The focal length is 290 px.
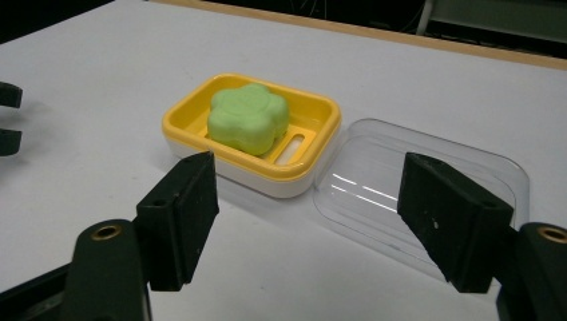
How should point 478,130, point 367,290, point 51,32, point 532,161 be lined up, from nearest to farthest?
point 367,290 < point 532,161 < point 478,130 < point 51,32

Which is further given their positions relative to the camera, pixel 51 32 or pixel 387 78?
pixel 51 32

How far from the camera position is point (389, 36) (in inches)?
15.40

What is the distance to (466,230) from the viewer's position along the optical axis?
0.226 ft

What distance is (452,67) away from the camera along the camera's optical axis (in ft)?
1.079

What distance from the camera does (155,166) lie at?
0.803 ft

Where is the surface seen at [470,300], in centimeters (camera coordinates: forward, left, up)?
(16.3, -10.6, -7.9)

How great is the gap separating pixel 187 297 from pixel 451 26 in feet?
5.330

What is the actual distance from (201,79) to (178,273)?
303 mm

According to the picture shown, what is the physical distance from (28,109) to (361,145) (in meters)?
0.350

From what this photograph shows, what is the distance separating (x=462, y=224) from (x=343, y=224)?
0.131 metres

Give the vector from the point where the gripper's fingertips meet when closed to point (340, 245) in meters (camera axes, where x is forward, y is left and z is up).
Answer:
(0.076, -0.028, -0.049)

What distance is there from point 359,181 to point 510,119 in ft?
0.544

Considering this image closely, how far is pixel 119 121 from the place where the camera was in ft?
0.952

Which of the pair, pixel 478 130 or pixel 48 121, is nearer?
pixel 478 130

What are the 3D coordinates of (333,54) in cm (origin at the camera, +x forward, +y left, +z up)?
(36.3, -6.3, 13.3)

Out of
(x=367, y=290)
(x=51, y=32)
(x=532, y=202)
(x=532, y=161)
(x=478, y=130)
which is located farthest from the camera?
(x=51, y=32)

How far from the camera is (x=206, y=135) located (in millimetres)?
253

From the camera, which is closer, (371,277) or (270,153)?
(371,277)

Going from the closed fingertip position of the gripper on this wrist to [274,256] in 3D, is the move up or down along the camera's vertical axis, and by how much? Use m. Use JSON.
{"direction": "down", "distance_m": 0.055}

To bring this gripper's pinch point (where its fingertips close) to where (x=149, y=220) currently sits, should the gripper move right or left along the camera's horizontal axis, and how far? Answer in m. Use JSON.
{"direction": "left", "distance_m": 0.040}

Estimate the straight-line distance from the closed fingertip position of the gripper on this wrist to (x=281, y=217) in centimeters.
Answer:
9.9

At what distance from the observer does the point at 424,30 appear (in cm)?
137.7

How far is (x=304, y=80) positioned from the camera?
0.324 m

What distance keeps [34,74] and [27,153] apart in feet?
0.541

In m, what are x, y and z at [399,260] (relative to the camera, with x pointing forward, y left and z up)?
(0.180, -0.072, -0.062)

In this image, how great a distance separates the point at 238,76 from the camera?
10.57 inches
